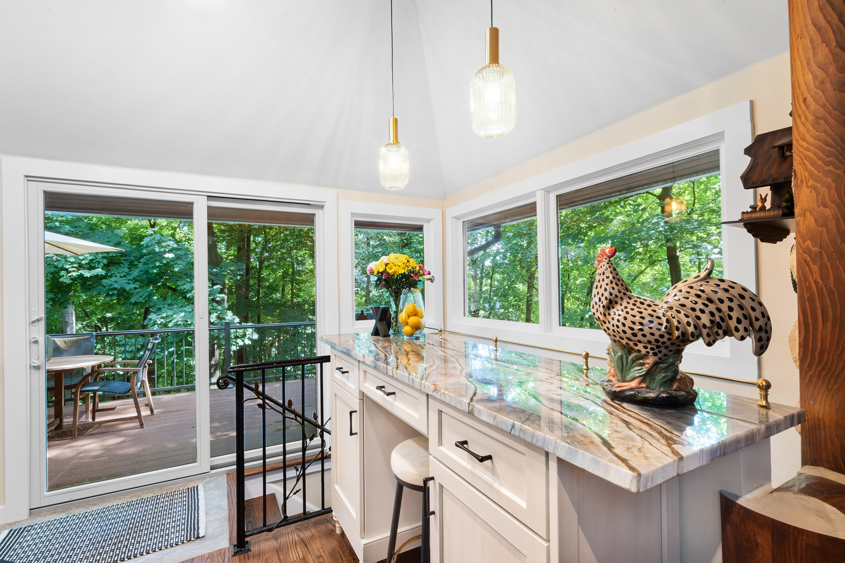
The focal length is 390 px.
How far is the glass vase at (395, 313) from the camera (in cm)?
223.8
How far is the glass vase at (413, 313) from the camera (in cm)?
211.5
